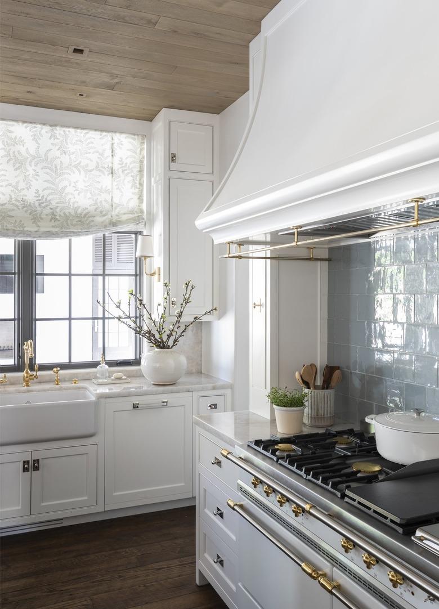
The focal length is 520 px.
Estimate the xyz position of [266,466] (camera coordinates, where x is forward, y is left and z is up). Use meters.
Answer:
(1.85, -0.17, -0.57)

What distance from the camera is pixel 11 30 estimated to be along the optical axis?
104 inches

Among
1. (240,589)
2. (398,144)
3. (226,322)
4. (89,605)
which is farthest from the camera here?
(226,322)

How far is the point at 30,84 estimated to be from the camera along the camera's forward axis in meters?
3.35

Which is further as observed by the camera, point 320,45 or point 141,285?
point 141,285

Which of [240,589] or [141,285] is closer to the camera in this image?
[240,589]

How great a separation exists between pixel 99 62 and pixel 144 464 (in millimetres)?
2520

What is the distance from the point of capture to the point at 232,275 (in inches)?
148

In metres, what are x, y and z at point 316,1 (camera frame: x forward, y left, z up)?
(1.91, -0.35, 1.10)

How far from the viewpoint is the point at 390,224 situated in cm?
187

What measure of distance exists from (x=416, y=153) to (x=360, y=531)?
0.95m

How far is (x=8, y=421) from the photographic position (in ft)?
10.4

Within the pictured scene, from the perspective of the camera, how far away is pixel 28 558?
2959mm

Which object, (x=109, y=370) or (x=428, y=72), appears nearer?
(x=428, y=72)

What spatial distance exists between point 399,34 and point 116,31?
167 centimetres

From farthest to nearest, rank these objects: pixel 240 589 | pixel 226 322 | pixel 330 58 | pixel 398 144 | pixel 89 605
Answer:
pixel 226 322
pixel 89 605
pixel 240 589
pixel 330 58
pixel 398 144

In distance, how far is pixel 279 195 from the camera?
5.54 feet

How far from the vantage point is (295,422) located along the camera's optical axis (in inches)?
87.2

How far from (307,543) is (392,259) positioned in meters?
1.16

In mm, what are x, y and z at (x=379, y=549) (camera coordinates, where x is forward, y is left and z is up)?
(1271, -387, -594)

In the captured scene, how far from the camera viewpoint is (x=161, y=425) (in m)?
3.57

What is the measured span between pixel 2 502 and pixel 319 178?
2799mm

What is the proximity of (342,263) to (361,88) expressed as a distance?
1.04m
